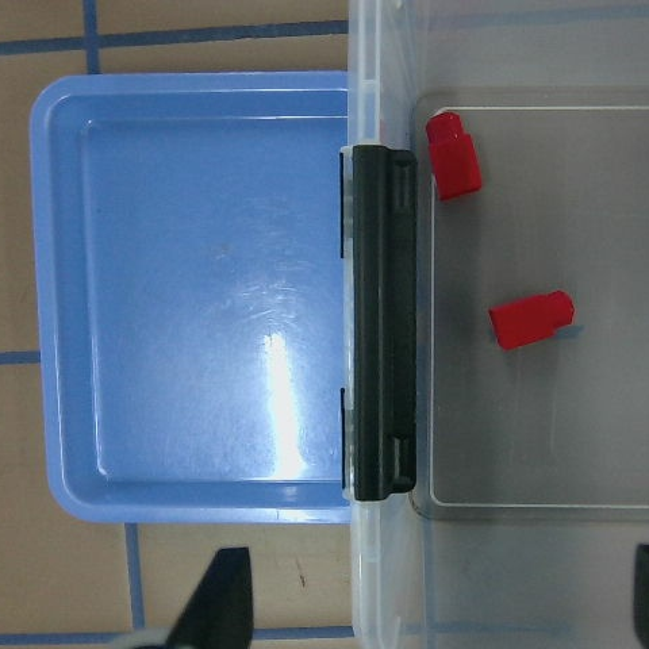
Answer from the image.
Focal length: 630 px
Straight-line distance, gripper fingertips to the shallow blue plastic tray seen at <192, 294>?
About 14.9 in from the shallow blue plastic tray seen at <192, 294>.
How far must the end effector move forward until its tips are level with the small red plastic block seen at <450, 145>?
That'd be 11.5 in.
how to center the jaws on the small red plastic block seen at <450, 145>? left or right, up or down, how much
That's 0.9 in to the right and 6.1 in up.
